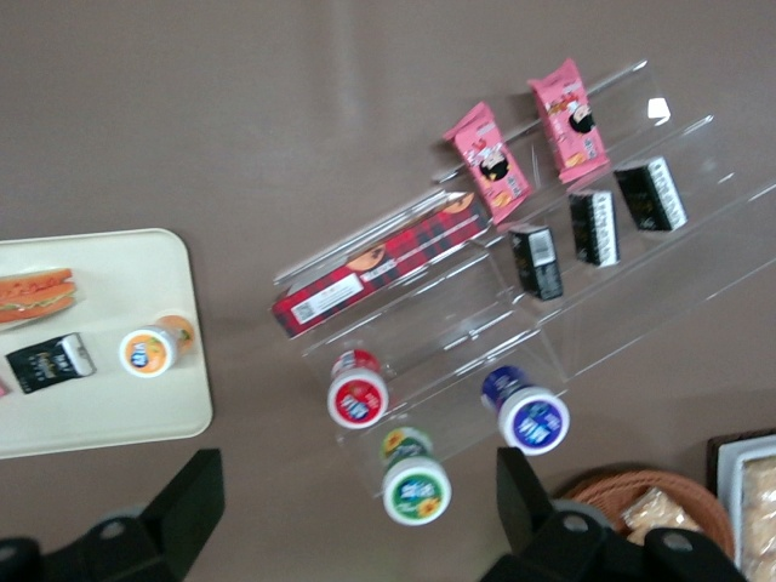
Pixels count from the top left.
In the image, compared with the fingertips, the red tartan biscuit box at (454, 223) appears higher.
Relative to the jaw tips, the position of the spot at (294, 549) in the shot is lower.
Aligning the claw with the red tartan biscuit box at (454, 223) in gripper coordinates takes 7cm right and 8cm up.
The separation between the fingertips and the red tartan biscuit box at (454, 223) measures 35cm.
